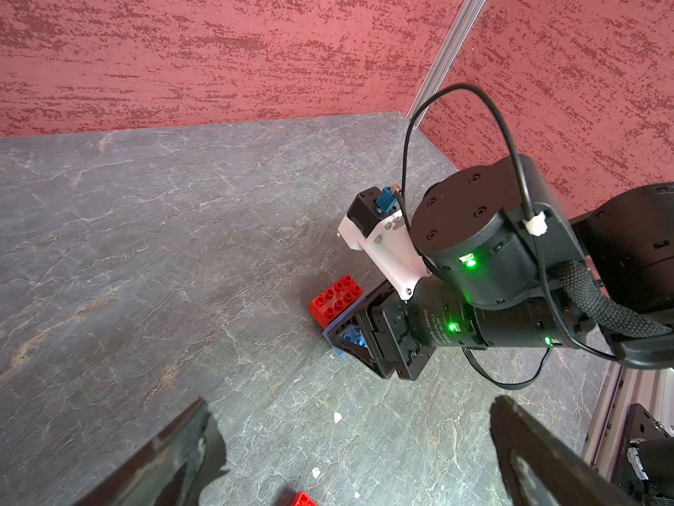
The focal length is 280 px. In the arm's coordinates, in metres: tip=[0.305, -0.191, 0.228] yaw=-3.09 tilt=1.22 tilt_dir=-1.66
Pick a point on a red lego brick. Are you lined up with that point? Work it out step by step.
Red lego brick: at (328, 304)
Where the gripper would land, going straight down: (266, 477)
Error right in the image ≈ 0.038 m
Error up in the image ≈ 0.150 m
Image right, in the arm's axes = (cos(yaw), sin(yaw)) = (cos(-3.09), sin(-3.09)) = (-0.999, -0.052)
Image up, in the arm's axes = (-sin(yaw), cos(yaw)) = (0.052, -0.999)
Move = error right * image right + error up * image up = 0.038 * (-0.999, -0.052) + 0.150 * (0.052, -0.999) = (-0.030, -0.152) m
New position = tip + move = (0.305, -0.191) + (-0.030, -0.152) = (0.275, -0.343) m
Length of the move = sqrt((-0.030)^2 + (-0.152)^2) = 0.155 m
Lined up (within 0.02 m)? 0.155 >= 0.02, so no
